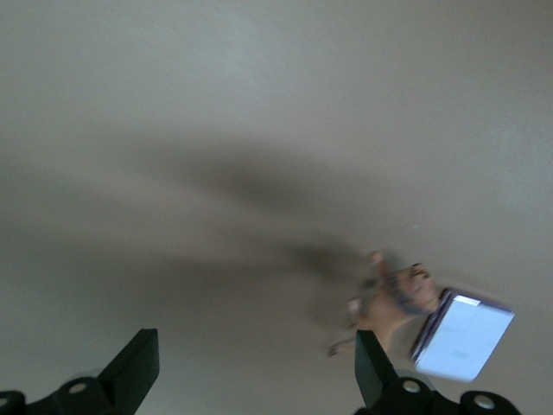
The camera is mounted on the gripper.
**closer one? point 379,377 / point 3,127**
Point 379,377.

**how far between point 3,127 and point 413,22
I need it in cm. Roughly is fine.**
31 centimeters.

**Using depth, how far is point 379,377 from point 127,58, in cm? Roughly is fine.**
25 centimeters.

